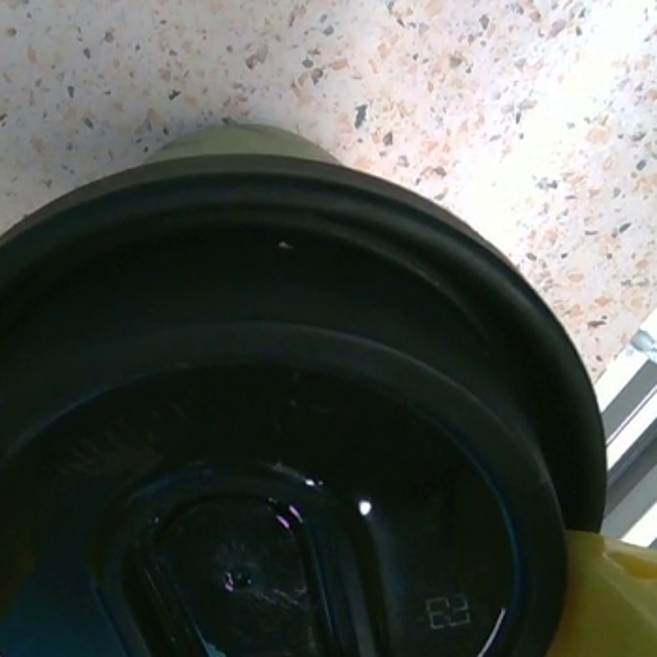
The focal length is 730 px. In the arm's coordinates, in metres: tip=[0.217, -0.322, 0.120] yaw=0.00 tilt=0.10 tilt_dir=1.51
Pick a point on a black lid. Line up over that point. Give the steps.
Black lid: at (250, 468)
Where the gripper would land: (240, 564)
Error right in the image ≈ 0.001 m
Error up in the image ≈ 0.020 m
Image right, in the arm's axes = (cos(yaw), sin(yaw)) = (cos(0.00), sin(0.00)) = (1.000, 0.000)
Image up, in the arm's axes = (-sin(yaw), cos(yaw)) = (0.000, 1.000)
Move = error right × image right + error up × image up = 0.001 × (1.000, 0.000) + 0.020 × (0.000, 1.000) = (0.001, 0.020) m
Goal = tip + move = (0.217, -0.322) + (0.001, 0.020) = (0.218, -0.302) m
Length of the move = √(0.001² + 0.020²) = 0.02002 m
Lined up already (within 0.02 m)? 0.02002 ≥ 0.02, so no
